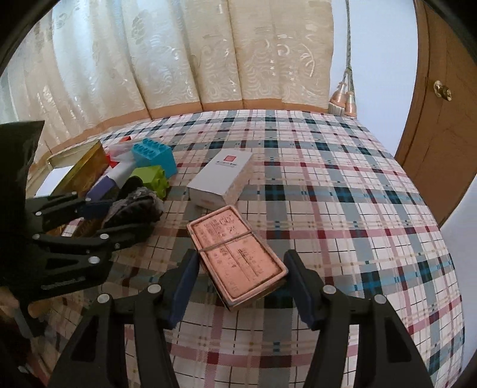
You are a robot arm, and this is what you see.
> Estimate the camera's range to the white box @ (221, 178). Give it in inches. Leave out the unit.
6.9
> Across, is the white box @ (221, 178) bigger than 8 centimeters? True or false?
false
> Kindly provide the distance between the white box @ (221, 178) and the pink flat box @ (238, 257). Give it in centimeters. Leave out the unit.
8.9
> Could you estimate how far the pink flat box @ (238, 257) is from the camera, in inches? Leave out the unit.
4.4
